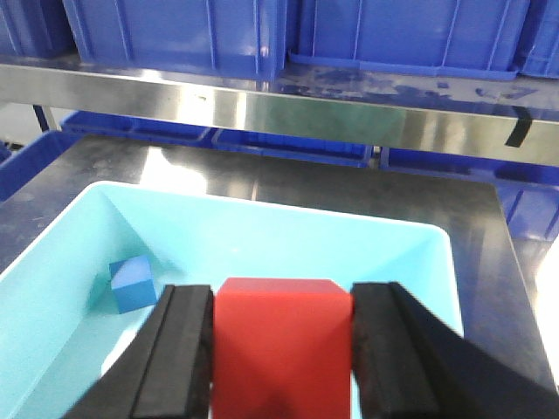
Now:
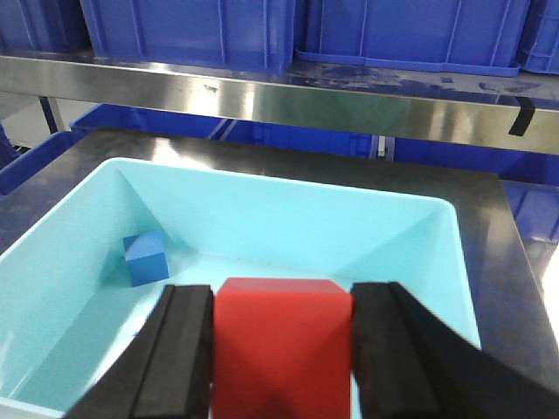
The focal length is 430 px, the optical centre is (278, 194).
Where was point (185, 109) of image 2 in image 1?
[175, 118]
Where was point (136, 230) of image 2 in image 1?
[123, 254]
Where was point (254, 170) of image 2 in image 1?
[247, 183]
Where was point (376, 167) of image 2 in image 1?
[370, 176]
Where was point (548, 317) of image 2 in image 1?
[542, 341]
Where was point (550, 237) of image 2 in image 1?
[546, 236]
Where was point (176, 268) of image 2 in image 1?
hidden
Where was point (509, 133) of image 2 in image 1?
[506, 144]
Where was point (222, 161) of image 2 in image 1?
[214, 172]
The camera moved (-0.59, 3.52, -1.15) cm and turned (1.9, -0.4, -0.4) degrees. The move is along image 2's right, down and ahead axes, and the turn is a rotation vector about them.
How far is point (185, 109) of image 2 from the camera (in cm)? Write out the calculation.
Match in image 1: (175, 118)
Lens distortion: small
Corrected for the turn = (175, 118) rotated by (-1.9, 0.4, 0.4) degrees = (179, 132)
Parallax in y = 132 - 109 = 23 px
Pixels from centre = 132 - 194 = -62 px
Depth = (focal length * move down - pixels from centre * move ahead) / parallax = (430 * 3.52 - (-62) * (-1.15)) / 23 = (1513.6 - 71.3) / 23 = 1442.3 / 23 = 62.7 cm
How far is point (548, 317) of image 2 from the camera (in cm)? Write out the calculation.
Match in image 1: (542, 341)
Lens distortion: small
Corrected for the turn = (542, 341) rotated by (-1.9, 0.4, 0.4) degrees = (548, 360)
Parallax in y = 360 - 317 = 43 px
Pixels from centre = 360 - 194 = 166 px
Depth = (focal length * move down - pixels from centre * move ahead) / parallax = (430 * 3.52 - 166 * (-1.15)) / 43 = (1513.6 - (-190.9)) / 43 = 1704.5 / 43 = 39.6 cm
